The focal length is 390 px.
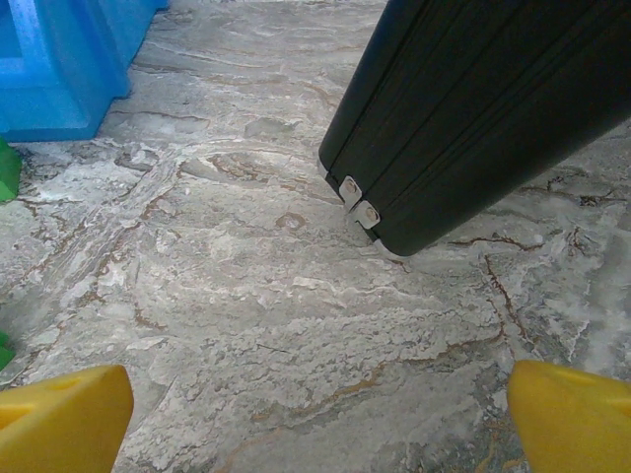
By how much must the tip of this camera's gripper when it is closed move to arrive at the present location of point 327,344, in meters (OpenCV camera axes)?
(0.003, 0.009, 0.065)

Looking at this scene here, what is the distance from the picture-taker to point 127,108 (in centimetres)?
25.6

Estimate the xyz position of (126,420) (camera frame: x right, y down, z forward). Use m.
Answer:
(-0.046, 0.045, 0.093)

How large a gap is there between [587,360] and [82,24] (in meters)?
0.291

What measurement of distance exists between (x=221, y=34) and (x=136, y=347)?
26.7 centimetres

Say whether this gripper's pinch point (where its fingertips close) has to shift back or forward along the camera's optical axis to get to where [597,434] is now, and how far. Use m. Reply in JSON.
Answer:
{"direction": "back", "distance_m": 0.027}

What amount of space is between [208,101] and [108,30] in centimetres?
6.8

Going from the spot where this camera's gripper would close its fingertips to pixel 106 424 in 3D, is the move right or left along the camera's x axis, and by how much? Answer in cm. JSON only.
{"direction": "left", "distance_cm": 4.8}

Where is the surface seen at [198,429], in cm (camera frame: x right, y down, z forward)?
(-4.3, 7.0, 13.9)

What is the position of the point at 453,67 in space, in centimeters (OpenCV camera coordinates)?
(3.3, -4.2, 9.4)

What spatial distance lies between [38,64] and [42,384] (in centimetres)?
16.7

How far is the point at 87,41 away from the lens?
0.694ft

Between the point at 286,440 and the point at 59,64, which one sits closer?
the point at 286,440

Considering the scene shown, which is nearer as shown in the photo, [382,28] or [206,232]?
[382,28]

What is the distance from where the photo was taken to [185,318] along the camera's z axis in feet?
0.543

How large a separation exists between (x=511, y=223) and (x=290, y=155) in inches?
4.98

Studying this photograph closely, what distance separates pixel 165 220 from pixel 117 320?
0.056 meters

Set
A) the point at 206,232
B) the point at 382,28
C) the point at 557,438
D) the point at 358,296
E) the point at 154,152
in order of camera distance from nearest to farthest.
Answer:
the point at 557,438
the point at 382,28
the point at 358,296
the point at 206,232
the point at 154,152

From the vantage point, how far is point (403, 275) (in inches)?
7.01

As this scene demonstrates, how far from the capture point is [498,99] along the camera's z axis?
8.9 centimetres

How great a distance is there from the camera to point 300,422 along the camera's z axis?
0.461 ft

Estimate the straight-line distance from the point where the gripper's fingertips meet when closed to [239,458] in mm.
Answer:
65

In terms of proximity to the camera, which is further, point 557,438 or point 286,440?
point 286,440

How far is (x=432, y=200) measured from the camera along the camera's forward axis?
0.418ft

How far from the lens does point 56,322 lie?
164 mm

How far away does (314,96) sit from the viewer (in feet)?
0.865

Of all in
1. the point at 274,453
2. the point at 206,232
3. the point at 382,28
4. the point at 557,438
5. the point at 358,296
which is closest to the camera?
the point at 557,438
